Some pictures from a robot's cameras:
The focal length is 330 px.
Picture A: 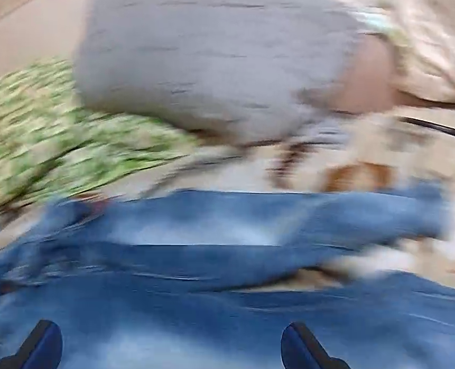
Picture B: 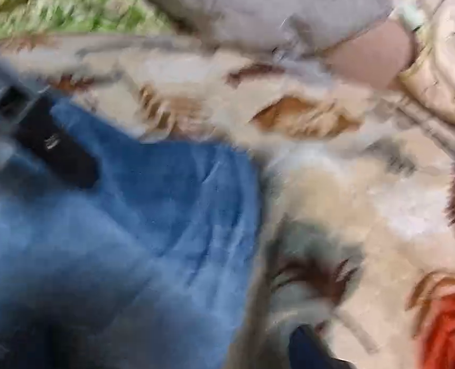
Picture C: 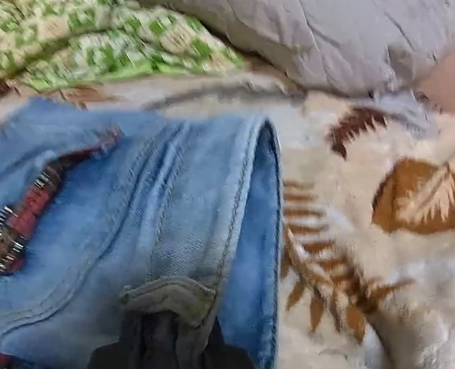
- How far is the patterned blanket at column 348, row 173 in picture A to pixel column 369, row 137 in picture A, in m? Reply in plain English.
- The 3D distance between the patterned blanket at column 348, row 173 in picture A and pixel column 369, row 137 in picture A comes to 0.129 m.
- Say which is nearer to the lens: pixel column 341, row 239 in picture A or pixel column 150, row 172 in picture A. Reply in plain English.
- Checking pixel column 341, row 239 in picture A against pixel column 150, row 172 in picture A, the one with less depth is pixel column 341, row 239 in picture A.
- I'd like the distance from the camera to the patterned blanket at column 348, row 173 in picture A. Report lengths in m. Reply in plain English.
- Looking through the camera, the patterned blanket at column 348, row 173 in picture A is about 0.456 m away.
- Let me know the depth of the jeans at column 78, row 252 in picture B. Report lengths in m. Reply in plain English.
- The distance from the camera to the jeans at column 78, row 252 in picture B is 0.139 m.
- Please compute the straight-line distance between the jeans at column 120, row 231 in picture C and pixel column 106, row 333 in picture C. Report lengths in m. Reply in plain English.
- Going straight from the jeans at column 120, row 231 in picture C to pixel column 106, row 333 in picture C covers 0.050 m.
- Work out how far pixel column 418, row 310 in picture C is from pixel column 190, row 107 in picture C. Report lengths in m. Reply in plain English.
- Straight-line distance, pixel column 418, row 310 in picture C to pixel column 190, row 107 in picture C: 0.310 m.
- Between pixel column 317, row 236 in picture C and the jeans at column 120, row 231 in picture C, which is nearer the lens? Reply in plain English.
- Between the jeans at column 120, row 231 in picture C and pixel column 317, row 236 in picture C, the lens is nearest to the jeans at column 120, row 231 in picture C.
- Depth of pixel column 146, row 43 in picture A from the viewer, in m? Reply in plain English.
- Pixel column 146, row 43 in picture A sits 0.602 m from the camera.
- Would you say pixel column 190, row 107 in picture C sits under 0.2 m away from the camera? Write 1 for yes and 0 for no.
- 0
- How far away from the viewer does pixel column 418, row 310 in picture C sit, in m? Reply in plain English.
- The camera depth at pixel column 418, row 310 in picture C is 0.148 m.
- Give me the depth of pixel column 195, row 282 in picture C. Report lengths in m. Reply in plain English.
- Pixel column 195, row 282 in picture C lies at roughly 0.110 m from the camera.
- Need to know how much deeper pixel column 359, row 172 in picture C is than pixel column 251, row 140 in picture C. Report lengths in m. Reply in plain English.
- With pixel column 251, row 140 in picture C set to zero depth, pixel column 359, row 172 in picture C sits at 0.128 m.
